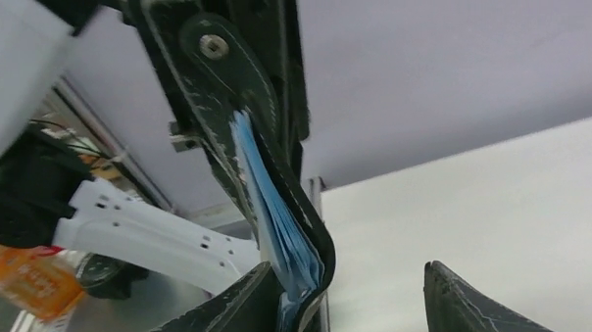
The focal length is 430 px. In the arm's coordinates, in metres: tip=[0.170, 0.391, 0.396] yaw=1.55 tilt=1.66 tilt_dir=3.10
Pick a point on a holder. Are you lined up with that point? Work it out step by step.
Holder: at (285, 229)
Where the gripper would land if lowered straight down: below the picture
Gap right in the picture: about -0.015 m
Gap up in the picture: about 0.001 m
Picture right, in the arm's axes = (cos(yaw), sin(yaw)) = (cos(1.55), sin(1.55)) = (0.021, 1.000)
Picture up, in the arm's axes = (-sin(yaw), cos(yaw)) = (-1.000, 0.021)
Move = gap right * picture right + gap up * picture up = -0.015 * (0.021, 1.000) + 0.001 * (-1.000, 0.021) = (-0.001, -0.015) m
Goal = tip + move = (0.170, 0.391) + (-0.001, -0.015) = (0.169, 0.376) m
Length of the move = sqrt((-0.001)^2 + (-0.015)^2) = 0.015 m
Lined up (within 0.02 m)? 0.015 < 0.02, so yes
